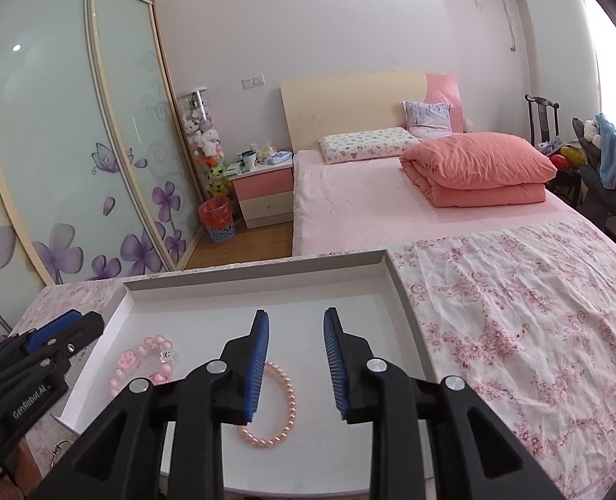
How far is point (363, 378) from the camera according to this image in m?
0.07

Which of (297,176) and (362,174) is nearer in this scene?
(362,174)

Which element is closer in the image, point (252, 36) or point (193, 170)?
point (252, 36)

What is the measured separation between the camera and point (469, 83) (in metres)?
1.63

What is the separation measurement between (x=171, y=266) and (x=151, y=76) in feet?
4.71

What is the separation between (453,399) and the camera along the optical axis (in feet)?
0.19

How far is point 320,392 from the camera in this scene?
172 millimetres

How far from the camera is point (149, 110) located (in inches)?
54.61

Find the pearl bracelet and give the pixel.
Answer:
(280, 416)

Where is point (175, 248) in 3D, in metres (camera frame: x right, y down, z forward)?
(-0.914, -0.013, 1.649)

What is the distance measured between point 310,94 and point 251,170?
73.6cm

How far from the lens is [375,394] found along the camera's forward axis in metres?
0.07

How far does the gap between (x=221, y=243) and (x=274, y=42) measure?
5.375ft

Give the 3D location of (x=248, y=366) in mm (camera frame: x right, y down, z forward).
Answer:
(-19, 38, 78)

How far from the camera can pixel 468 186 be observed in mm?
855

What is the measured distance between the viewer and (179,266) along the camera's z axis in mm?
1662

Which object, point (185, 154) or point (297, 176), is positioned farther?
point (185, 154)

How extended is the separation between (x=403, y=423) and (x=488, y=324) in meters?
0.19
